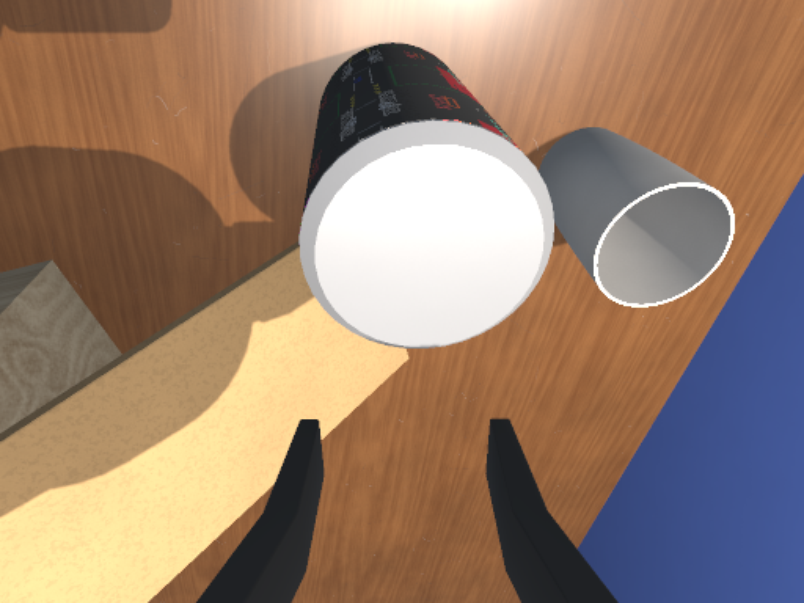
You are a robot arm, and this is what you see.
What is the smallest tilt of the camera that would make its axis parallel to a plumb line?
35°
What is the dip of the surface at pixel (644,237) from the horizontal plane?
88°
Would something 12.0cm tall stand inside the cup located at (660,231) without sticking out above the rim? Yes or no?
No
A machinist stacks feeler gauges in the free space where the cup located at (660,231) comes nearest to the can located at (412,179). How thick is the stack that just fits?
3.8cm
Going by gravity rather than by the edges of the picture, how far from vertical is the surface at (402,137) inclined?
45°
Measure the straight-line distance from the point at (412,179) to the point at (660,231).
15.5cm
